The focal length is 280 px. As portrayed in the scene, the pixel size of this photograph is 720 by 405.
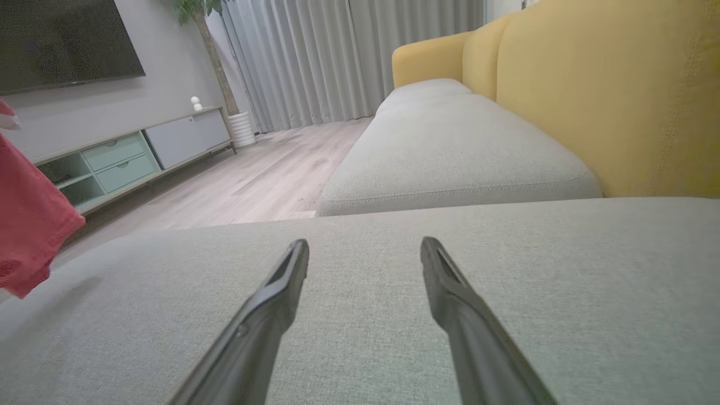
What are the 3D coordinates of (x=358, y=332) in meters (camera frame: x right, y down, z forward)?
(-0.001, 0.081, 0.210)

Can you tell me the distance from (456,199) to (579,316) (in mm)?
341

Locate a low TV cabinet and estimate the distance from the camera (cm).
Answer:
(141, 152), 197.1 cm

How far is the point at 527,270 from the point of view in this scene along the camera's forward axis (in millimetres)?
237

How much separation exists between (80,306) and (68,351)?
89 mm

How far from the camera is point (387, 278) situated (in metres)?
0.26

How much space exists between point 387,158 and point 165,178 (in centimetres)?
277.3

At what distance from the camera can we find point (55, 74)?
167.6 centimetres

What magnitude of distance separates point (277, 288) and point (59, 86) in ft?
8.88

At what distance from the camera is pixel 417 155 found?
61.9 cm

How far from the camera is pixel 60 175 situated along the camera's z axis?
168.2cm

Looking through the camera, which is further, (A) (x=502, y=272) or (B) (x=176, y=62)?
(B) (x=176, y=62)

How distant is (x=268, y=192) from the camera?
5.649ft

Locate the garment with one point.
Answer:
(28,225)

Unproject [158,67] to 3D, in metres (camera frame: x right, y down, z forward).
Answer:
(-1.878, -1.470, 2.508)

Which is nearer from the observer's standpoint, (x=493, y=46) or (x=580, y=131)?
(x=580, y=131)

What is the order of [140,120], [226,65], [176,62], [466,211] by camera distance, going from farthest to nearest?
[226,65] → [176,62] → [140,120] → [466,211]

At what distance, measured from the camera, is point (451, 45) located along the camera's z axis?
2.27 metres

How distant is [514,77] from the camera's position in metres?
1.02
